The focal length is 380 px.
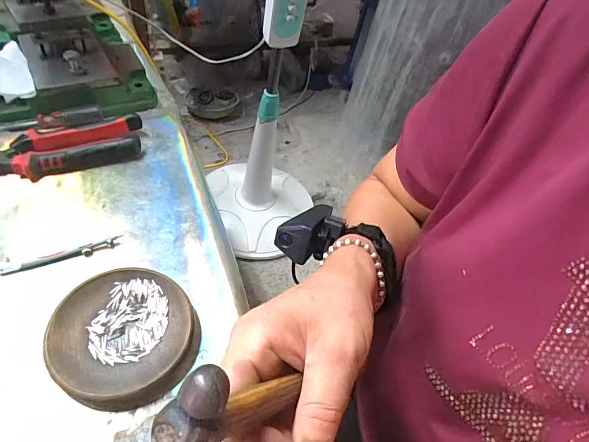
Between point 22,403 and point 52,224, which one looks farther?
point 52,224

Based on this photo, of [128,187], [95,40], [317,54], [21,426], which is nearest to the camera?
[21,426]

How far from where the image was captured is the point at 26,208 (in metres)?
0.38

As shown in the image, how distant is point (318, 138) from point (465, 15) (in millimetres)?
632

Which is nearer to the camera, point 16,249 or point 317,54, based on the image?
point 16,249

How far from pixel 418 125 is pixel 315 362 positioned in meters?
0.21

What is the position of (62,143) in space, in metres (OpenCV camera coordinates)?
(-0.275, -0.091, 0.428)

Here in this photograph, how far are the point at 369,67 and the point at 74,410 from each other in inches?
45.40

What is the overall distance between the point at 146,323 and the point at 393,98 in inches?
38.24

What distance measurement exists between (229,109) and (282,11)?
2.487ft

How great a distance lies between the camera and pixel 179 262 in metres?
0.37

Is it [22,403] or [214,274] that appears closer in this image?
[22,403]

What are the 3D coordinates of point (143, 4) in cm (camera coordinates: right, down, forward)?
(-41.3, -58.9, 100.2)

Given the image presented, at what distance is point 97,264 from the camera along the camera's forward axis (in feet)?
1.16

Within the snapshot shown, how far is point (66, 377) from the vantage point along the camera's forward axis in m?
0.27

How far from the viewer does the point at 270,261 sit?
3.383ft

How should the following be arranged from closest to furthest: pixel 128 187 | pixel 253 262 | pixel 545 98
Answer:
pixel 545 98 < pixel 128 187 < pixel 253 262

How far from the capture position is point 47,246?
347 millimetres

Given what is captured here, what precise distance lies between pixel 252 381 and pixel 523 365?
154 mm

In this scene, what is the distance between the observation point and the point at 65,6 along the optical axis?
60.4cm

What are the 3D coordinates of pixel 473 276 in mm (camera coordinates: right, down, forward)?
(105, 33, 230)

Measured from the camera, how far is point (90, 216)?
1.247ft

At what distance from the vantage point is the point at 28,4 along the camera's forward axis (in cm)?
58.5
